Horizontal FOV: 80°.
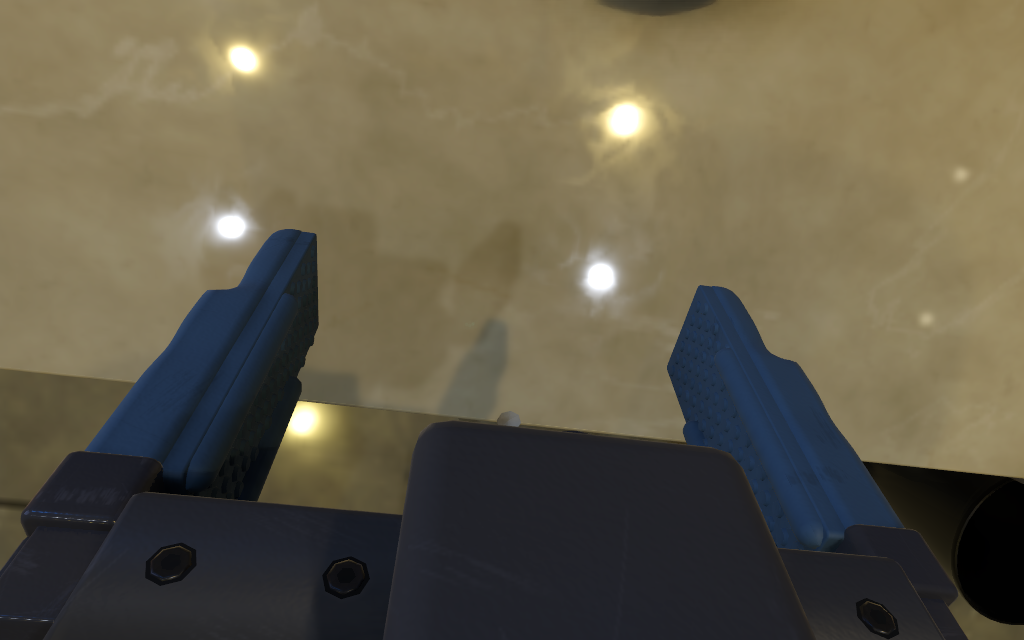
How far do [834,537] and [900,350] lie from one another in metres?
0.299

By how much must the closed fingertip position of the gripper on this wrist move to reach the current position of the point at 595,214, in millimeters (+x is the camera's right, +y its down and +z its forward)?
(45, -51, 157)

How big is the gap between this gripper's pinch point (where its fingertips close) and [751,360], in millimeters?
61

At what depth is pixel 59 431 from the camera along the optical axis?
1.112m

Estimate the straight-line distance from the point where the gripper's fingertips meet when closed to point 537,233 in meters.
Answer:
0.163

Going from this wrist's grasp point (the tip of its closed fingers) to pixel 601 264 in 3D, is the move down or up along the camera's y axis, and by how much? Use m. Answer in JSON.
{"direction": "up", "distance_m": 0.025}

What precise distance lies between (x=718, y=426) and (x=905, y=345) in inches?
10.64

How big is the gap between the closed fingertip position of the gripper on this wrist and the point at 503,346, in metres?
0.166

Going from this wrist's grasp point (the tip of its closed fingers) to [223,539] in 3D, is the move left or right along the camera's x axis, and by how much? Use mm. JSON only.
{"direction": "left", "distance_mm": 30}

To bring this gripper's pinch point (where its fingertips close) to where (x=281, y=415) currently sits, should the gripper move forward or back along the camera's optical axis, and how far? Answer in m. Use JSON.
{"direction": "back", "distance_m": 0.032}

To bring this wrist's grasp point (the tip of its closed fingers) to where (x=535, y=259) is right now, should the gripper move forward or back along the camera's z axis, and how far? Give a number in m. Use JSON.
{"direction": "forward", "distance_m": 0.159}

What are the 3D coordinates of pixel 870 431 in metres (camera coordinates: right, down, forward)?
(0.205, 0.064, 0.347)

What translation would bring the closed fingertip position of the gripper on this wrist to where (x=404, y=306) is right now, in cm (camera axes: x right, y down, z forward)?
(-5.4, -0.3, 15.7)

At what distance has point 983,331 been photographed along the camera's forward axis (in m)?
0.343

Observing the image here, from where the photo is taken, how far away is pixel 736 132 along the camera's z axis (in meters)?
0.315

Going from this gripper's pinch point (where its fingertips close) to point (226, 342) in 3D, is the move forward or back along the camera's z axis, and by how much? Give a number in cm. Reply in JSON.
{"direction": "back", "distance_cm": 5.2}

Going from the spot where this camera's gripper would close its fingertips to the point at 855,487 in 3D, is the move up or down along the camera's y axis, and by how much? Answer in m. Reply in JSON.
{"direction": "down", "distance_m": 0.032}

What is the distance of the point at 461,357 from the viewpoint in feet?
1.057

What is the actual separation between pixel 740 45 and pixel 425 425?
0.963m

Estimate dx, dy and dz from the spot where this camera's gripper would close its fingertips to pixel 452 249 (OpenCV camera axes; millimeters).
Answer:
(-29, -32, 155)
